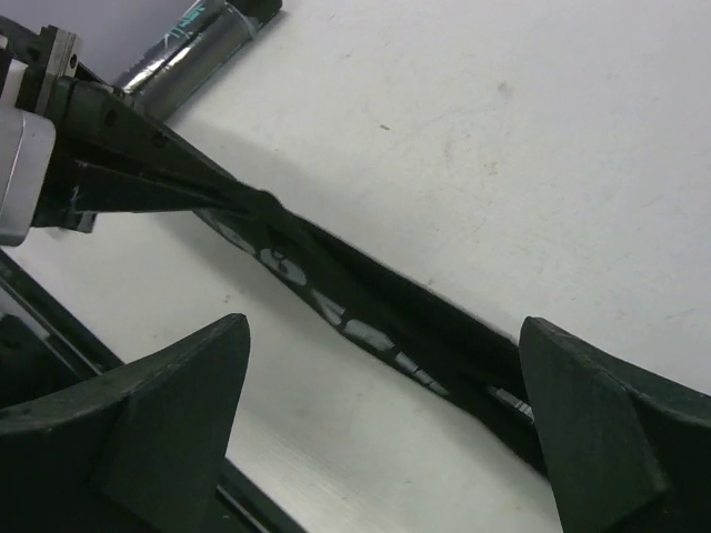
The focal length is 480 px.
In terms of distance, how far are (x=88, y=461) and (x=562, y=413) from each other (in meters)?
0.095

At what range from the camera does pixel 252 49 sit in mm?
614

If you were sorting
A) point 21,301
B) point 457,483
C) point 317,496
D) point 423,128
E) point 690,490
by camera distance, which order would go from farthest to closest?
point 21,301, point 423,128, point 317,496, point 457,483, point 690,490

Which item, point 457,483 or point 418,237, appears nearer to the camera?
point 457,483

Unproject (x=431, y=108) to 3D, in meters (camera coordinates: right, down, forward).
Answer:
(0.080, -0.164, 0.496)

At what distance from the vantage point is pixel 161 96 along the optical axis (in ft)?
1.906

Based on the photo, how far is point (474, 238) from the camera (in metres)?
0.425

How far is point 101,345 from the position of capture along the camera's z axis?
50.7 centimetres

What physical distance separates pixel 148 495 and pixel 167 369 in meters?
0.023

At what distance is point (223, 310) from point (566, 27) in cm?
45.4

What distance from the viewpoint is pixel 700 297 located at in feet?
1.140

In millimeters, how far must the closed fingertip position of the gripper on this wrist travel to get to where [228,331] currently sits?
46

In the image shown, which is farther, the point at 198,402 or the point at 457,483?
the point at 457,483

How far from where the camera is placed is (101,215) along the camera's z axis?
0.582 m

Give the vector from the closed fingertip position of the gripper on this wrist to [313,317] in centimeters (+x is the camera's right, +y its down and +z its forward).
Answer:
(-4.6, 2.8, 29.6)

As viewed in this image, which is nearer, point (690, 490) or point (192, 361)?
point (690, 490)

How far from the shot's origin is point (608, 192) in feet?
1.319

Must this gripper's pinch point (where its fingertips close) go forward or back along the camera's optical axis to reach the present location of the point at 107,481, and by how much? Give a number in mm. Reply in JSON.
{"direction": "back", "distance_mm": 72}

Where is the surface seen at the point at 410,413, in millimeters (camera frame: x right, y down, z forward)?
(45, 118, 384)

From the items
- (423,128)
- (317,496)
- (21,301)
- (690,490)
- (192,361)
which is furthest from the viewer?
(21,301)

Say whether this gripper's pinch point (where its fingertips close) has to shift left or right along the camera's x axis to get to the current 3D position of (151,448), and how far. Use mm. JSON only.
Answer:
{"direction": "left", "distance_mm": 46}

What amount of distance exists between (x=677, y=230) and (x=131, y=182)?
1.286 ft

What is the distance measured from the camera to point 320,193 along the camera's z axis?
1.629ft

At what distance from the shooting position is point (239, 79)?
60.1 cm

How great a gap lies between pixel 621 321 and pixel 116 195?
35.0 cm

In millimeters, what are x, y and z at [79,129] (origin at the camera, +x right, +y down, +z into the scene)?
(-109, -55, 199)

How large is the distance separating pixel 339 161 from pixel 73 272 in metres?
0.323
